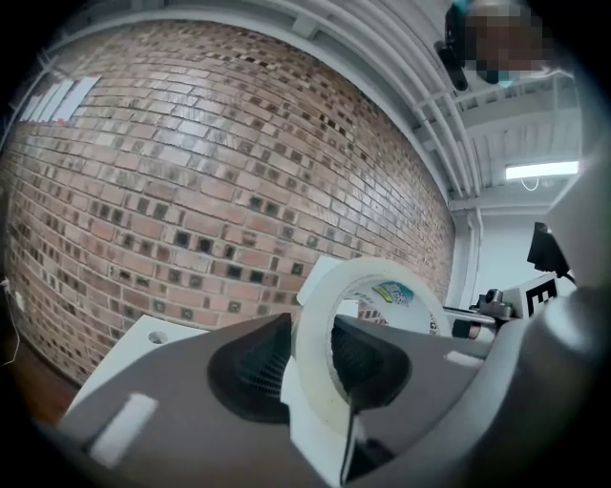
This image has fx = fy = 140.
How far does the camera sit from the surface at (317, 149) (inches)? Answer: About 22.0 in.
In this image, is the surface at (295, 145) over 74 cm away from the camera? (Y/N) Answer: N
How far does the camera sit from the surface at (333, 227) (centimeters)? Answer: I'd say 60.7 cm.
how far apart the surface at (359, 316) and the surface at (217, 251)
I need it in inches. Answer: approx 29.6 in
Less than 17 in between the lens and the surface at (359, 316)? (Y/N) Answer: N
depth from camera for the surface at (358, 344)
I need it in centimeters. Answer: 6.5 cm, roughly.
